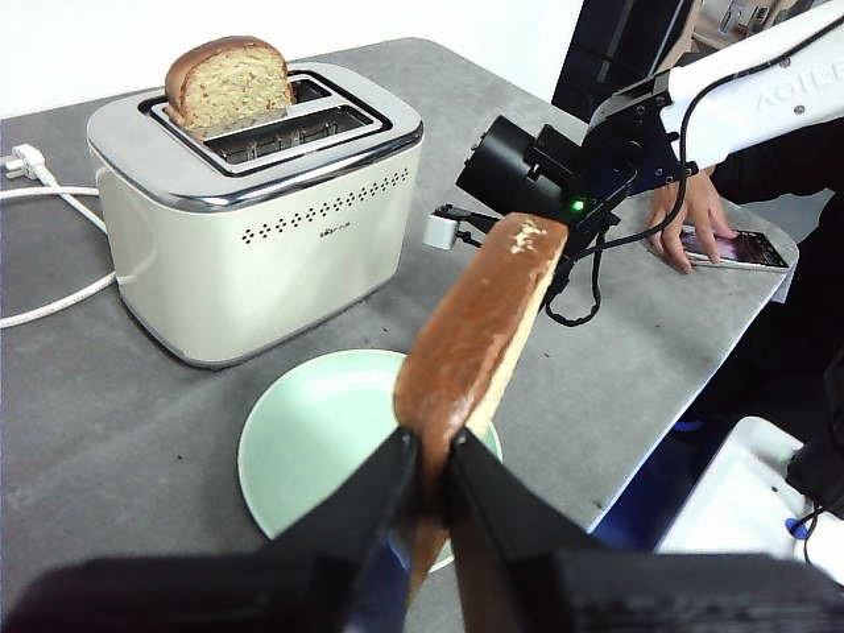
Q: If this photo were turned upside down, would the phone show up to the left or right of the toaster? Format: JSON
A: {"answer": "left"}
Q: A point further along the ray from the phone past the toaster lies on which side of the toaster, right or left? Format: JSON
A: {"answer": "left"}
